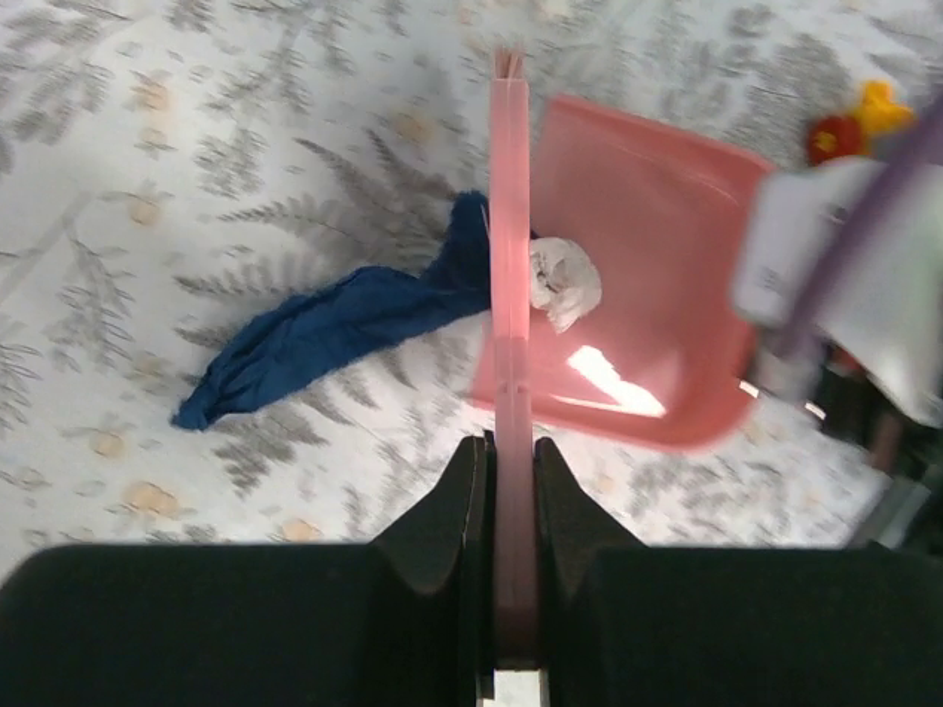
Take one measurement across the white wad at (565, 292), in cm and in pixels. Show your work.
True size: about 4.2 cm
Endpoints: (564, 239), (567, 330)
Apparent size = sqrt((567 - 564)^2 + (330 - 239)^2) = 91 px
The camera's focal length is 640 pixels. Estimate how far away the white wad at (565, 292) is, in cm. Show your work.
Distance from the camera = focal length * true size / apparent size = 640 * 4.2 / 91 = 29.5 cm
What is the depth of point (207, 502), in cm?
25.7
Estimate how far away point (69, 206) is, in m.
0.226
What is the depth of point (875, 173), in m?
0.154
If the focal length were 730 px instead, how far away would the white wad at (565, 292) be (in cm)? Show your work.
Distance from the camera = focal length * true size / apparent size = 730 * 4.2 / 91 = 33.7 cm
